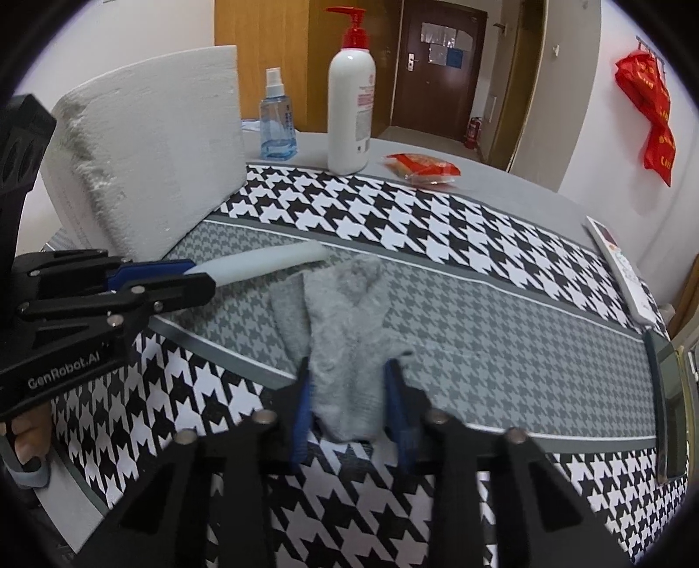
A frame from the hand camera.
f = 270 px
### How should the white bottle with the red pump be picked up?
Grip it around the body and keep it upright, without pressing down on the pump.

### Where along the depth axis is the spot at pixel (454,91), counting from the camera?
246.2 centimeters

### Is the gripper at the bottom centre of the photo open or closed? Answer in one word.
Open

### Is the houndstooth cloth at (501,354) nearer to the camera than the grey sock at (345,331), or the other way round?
The grey sock

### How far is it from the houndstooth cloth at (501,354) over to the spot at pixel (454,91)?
374.5 centimeters

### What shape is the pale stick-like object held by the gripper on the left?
It is long and thin with a rounded end.

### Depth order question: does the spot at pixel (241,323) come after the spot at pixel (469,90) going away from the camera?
No

